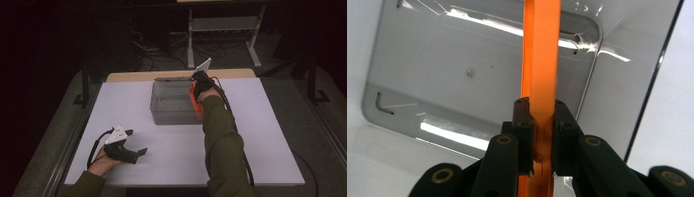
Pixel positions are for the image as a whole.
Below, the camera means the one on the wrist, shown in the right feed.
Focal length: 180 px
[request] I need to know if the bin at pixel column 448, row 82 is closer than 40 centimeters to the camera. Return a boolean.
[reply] true
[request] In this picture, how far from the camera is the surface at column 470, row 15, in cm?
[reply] 17.6 centimeters
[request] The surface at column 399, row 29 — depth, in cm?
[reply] 18.6 centimeters
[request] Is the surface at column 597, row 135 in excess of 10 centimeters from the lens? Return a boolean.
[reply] true
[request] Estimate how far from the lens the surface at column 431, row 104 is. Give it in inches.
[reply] 7.3 inches
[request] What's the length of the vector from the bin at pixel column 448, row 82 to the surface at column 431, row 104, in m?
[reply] 0.031 meters
